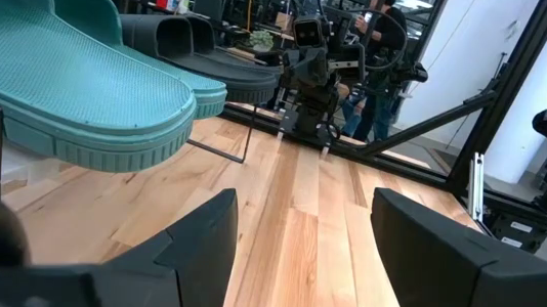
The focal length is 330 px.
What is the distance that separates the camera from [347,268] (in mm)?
397

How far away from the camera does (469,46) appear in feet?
14.787

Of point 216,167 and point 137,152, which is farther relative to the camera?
point 216,167

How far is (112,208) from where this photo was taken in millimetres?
370

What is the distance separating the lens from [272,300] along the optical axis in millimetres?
320

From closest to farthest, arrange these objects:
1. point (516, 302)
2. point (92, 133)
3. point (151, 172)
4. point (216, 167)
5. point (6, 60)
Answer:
point (516, 302) → point (92, 133) → point (6, 60) → point (151, 172) → point (216, 167)

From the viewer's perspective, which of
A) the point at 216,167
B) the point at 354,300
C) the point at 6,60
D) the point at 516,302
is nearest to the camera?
the point at 516,302

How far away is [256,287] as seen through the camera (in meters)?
0.328

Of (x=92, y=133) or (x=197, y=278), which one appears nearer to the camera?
(x=197, y=278)

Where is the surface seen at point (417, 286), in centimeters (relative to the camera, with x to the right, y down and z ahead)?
(3.4, 3.2, 7.9)

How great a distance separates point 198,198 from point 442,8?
5170 millimetres

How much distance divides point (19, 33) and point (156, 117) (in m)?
0.112

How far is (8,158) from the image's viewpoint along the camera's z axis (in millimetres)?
152

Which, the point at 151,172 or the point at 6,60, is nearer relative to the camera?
the point at 6,60

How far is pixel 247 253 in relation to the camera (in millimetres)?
371

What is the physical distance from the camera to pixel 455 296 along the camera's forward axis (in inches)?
2.56

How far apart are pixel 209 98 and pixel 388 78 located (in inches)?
82.37

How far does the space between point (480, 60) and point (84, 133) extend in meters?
5.485

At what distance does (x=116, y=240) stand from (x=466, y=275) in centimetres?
33.5

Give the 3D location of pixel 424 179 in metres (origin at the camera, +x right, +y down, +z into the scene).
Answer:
(0.352, 0.061, 0.769)

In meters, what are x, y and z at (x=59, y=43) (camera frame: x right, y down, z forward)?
(-0.134, -0.069, 0.207)

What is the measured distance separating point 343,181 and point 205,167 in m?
0.268

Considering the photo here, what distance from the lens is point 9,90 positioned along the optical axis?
0.155 metres
